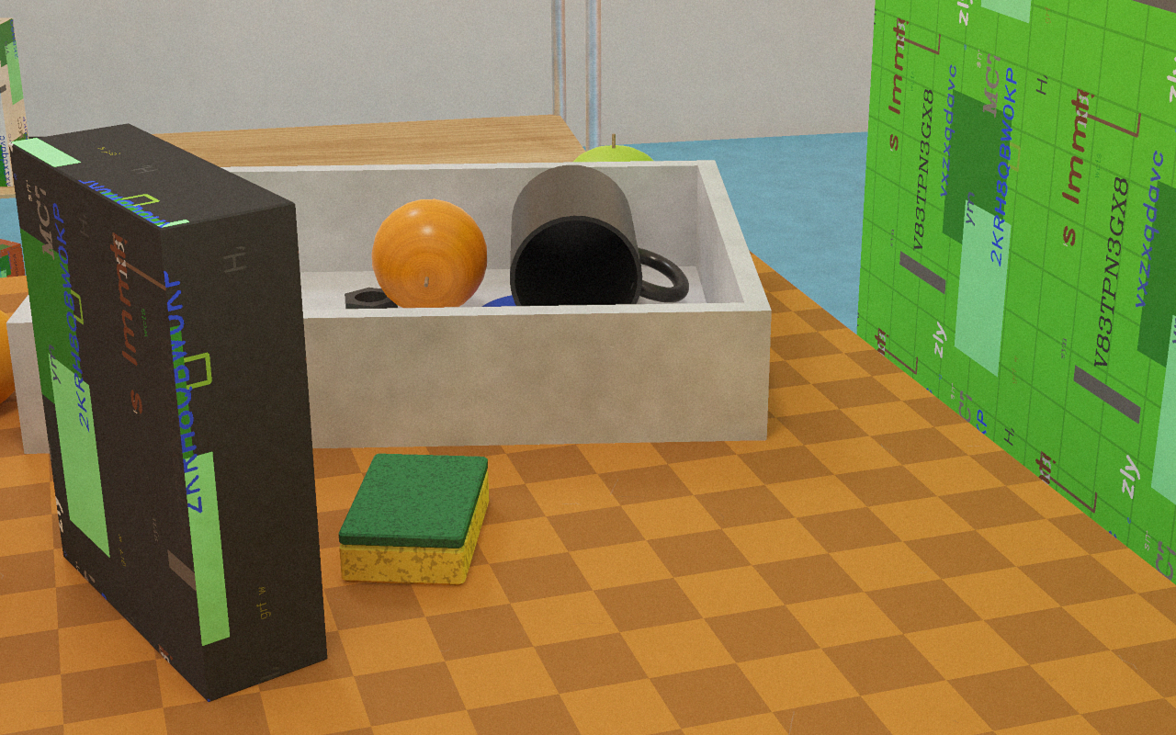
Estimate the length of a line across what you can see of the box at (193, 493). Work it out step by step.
Real size ≈ 24.3 cm
Edges: (146, 133), (221, 696)
Size in the image = sqrt((221 - 146)^2 + (696 - 133)^2) = 568 px
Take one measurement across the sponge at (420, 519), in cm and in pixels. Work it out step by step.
Real size ≈ 6.6 cm
Edges: (345, 517), (483, 521)
Size in the image = sqrt((483 - 345)^2 + (521 - 517)^2) = 138 px
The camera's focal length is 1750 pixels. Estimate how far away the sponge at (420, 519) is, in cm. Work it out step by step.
Depth = focal length * real size / size in the image = 1750 * 6.6 / 138 = 83.7 cm
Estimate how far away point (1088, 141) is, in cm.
108.6
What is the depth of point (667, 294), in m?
1.078
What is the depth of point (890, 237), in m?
1.363
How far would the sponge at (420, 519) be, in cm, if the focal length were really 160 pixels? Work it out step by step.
Depth = focal length * real size / size in the image = 160 * 6.6 / 138 = 7.7 cm
